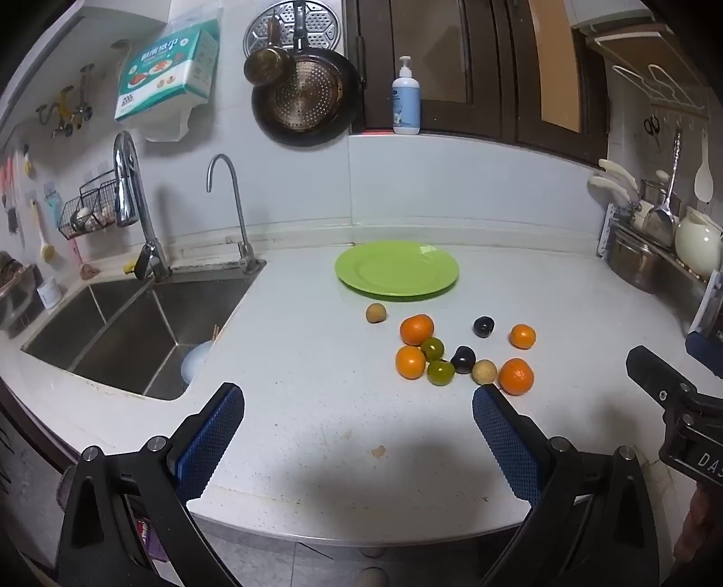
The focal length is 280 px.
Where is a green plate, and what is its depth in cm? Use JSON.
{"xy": [382, 267], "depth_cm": 50.5}
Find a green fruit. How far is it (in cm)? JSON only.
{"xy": [440, 371], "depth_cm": 27.0}
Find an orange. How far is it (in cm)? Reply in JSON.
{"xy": [515, 379], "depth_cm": 24.2}
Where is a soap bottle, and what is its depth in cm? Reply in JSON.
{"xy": [405, 88], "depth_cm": 43.2}
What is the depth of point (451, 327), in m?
0.362
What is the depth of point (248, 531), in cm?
15.6
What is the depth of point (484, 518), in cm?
15.4
